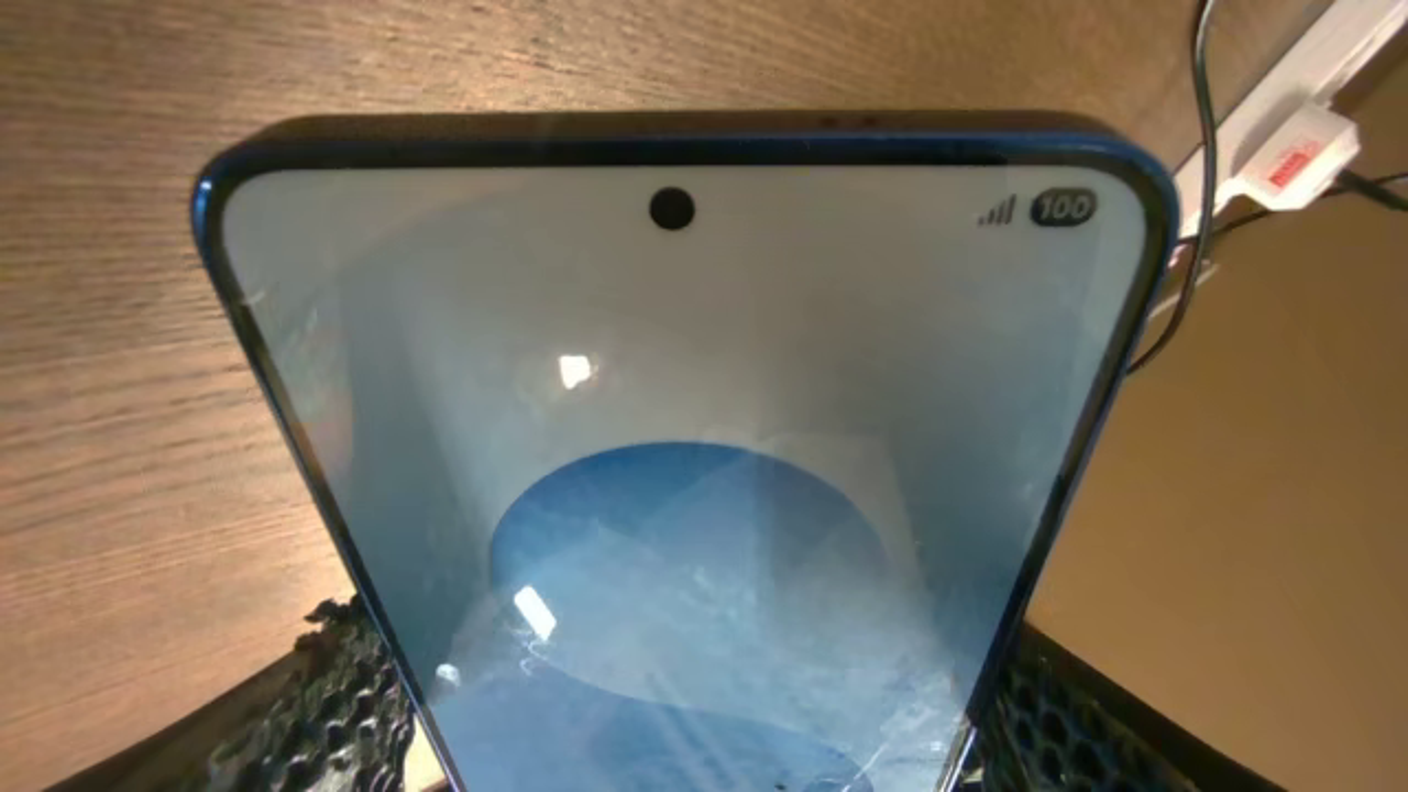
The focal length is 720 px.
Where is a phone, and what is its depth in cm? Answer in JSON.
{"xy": [687, 361], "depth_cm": 6.3}
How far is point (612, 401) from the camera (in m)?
0.07
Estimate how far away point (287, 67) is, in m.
0.10
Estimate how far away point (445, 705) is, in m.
0.09
